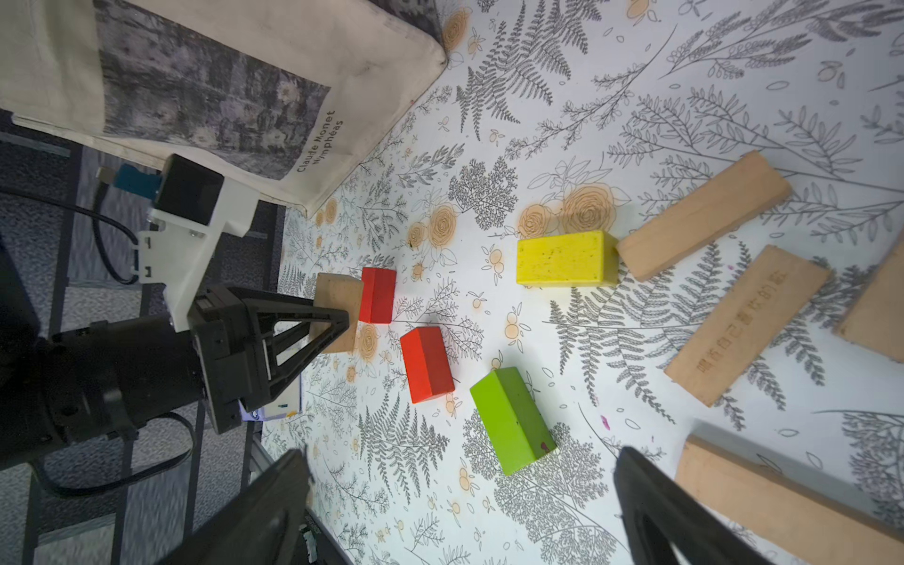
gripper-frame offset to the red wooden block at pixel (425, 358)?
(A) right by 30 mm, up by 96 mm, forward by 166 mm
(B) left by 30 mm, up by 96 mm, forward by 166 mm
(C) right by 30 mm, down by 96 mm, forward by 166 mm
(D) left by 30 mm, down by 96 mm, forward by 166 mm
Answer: (D) left by 30 mm, down by 96 mm, forward by 166 mm
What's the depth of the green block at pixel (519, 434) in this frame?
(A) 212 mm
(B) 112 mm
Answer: (A) 212 mm
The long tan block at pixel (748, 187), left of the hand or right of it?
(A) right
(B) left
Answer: (A) right
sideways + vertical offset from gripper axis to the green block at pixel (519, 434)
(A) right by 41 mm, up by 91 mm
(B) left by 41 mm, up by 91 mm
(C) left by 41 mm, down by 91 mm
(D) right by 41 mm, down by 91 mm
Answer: (D) right by 41 mm, down by 91 mm
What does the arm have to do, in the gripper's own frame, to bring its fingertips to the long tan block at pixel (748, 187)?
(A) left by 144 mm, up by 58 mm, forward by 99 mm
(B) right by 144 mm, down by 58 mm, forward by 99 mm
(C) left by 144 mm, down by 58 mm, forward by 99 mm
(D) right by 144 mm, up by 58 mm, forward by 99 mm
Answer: (D) right by 144 mm, up by 58 mm, forward by 99 mm
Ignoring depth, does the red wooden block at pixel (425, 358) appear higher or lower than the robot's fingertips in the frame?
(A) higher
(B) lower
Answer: (A) higher
